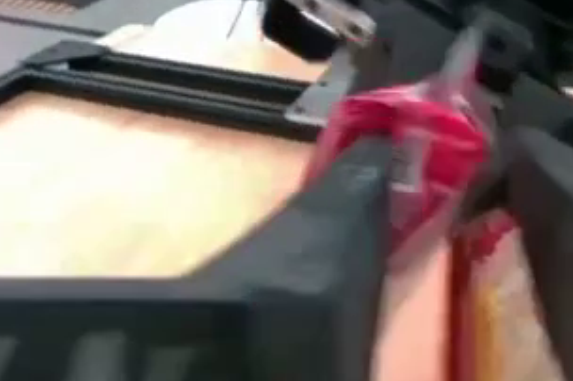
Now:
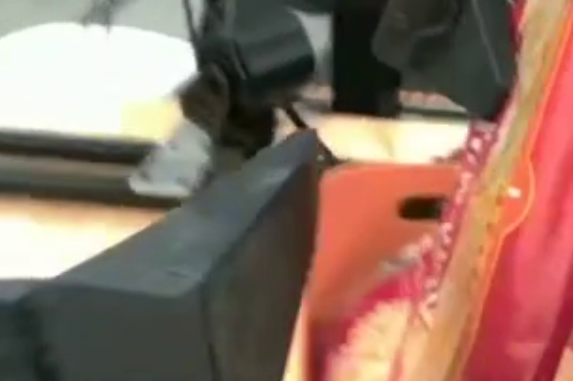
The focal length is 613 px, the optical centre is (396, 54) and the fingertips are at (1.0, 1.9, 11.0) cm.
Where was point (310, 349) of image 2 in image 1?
[452, 264]
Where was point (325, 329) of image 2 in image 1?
[472, 242]
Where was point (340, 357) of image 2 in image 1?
[484, 264]
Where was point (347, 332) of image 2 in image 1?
[491, 246]
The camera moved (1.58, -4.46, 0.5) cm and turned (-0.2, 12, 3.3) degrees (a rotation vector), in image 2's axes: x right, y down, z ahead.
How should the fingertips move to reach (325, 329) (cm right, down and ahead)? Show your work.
Match in image 1: (472, 242)
Lens distortion: small
Without the rotation = (472, 242) rotated by (0.2, -12, -3.3) degrees = (354, 238)
Shift in y = 238 − 329 = -91 px
Pixels from centre = 238 − 54 = 184 px
Depth = (focal length × move down − pixels from centre × move ahead) / shift = (613 × (-4.46) − 184 × 0.5) / (-91) = (-2733.98 − 92) / (-91) = -2825.98 / (-91) = 31.1 cm
Right of the camera = (x − centre x) × depth / focal length = (325 − 396) × 31.1 / 613 = -3.6 cm
Down from the camera = (y − centre y) × depth / focal length = (329 − 54) × 31.1 / 613 = 14.0 cm
Offset = (right, down, depth) − fingertips = (-3.6, 14.0, 31.1) − (1.0, 1.9, 11.0) = (-4.6, 12.1, 20.1) cm
Between the fingers? no
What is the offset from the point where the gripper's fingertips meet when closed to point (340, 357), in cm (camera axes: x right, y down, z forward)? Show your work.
Match in image 1: (484, 264)
Lens distortion: small
Without the rotation = (484, 264) rotated by (0.2, -12, -3.3) degrees = (367, 258)
Shift in y = 258 − 357 = -99 px
Pixels from centre = 258 − 54 = 204 px
Depth = (focal length × move down − pixels from centre × move ahead) / shift = (613 × (-4.46) − 204 × 0.5) / (-99) = (-2733.98 − 102) / (-99) = -2835.98 / (-99) = 28.6 cm
Right of the camera = (x − centre x) × depth / focal length = (340 − 396) × 28.6 / 613 = -2.6 cm
Down from the camera = (y − centre y) × depth / focal length = (357 − 54) × 28.6 / 613 = 14.1 cm
Offset = (right, down, depth) − fingertips = (-2.6, 14.1, 28.6) − (1.0, 1.9, 11.0) = (-3.6, 12.2, 17.6) cm
Between the fingers? no
